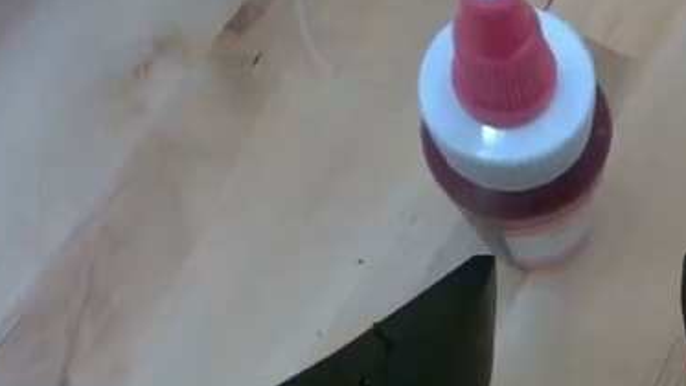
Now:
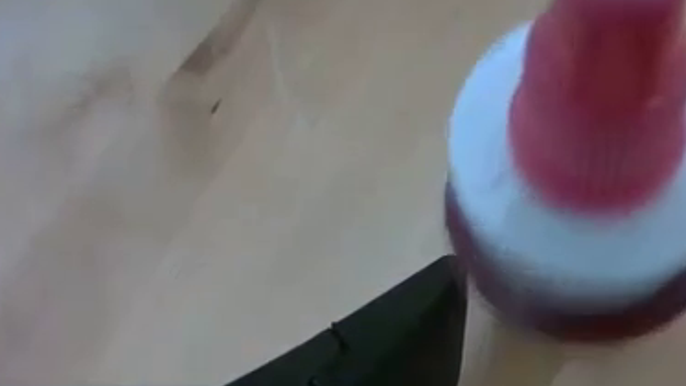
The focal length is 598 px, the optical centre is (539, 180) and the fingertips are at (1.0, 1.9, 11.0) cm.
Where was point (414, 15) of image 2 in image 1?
out of view
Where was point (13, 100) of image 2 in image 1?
[88, 61]
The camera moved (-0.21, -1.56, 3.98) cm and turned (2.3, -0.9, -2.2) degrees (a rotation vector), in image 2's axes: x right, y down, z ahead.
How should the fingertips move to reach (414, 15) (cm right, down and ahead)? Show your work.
In image 1: out of view, so can't triangulate
Estimated depth ~ 16.7 cm
Right of the camera = (x - centre x) * depth / focal length = (414 - 539) * 16.7 / 598 = -3.5 cm
Down from the camera = (y - centre y) * depth / focal length = (15 - 180) * 16.7 / 598 = -4.6 cm
From the fingertips = (right, down, depth) - fingertips = (-3.5, -4.6, 16.7) - (1.0, 1.9, 11.0) = (-4.5, -6.5, 5.7) cm
Would the fingertips close on that exact spot? no
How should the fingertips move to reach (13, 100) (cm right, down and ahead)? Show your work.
In image 1: (88, 61)
Lens distortion: small
With the camera's turn undone = (88, 61) rotated by (-2.3, 0.9, 2.2) degrees = (110, 70)
Shift in x = 110 - 13 = 97 px
Pixels from centre = 110 - 539 = -429 px
Depth = (focal length * move right - pixels from centre * move ahead) / shift = (598 * (-0.21) - (-429) * 3.98) / 97 = (-125.58 - (-1707.42)) / 97 = 1581.84 / 97 = 16.3 cm
Right of the camera ~ -14.5 cm
Down from the camera ~ -2.2 cm
From the fingertips = (right, down, depth) - fingertips = (-14.5, -2.2, 16.3) - (1.0, 1.9, 11.0) = (-15.5, -4.1, 5.3) cm
Would the fingertips close on that exact spot? no
